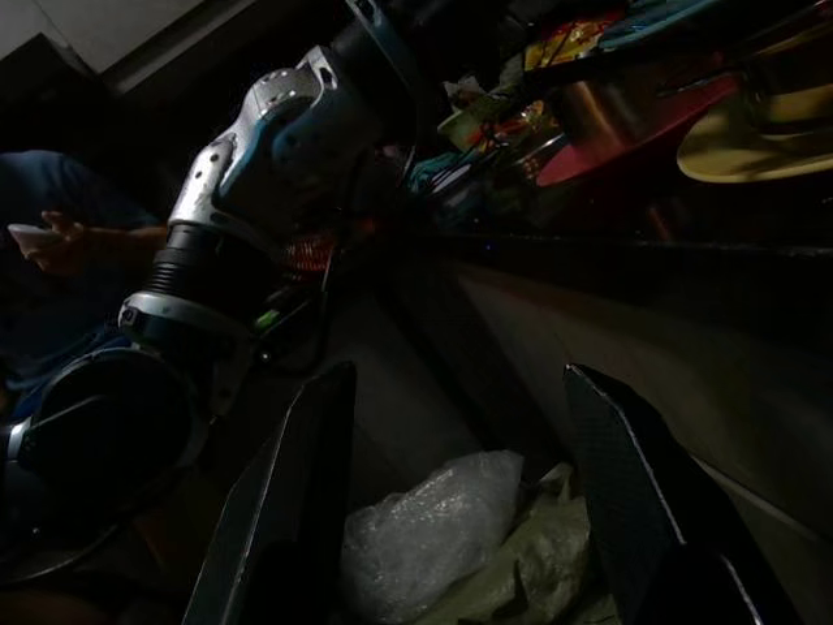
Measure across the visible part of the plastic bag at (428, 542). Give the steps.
True size ≈ 32.3 cm
Edge pixels: (344, 586), (516, 496)
Size in pixels = √((516 - 344)² + (586 - 496)²) = 194 px
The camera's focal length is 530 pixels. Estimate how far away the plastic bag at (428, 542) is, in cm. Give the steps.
Distance from the camera = focal length × true size / size in pixels = 530 × 32.3 / 194 = 88.2 cm
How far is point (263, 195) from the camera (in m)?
0.279
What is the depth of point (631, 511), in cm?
7.7
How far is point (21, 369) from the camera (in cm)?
94.5
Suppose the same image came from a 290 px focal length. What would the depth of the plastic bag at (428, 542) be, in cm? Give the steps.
Distance from the camera = focal length × true size / size in pixels = 290 × 32.3 / 194 = 48.3 cm
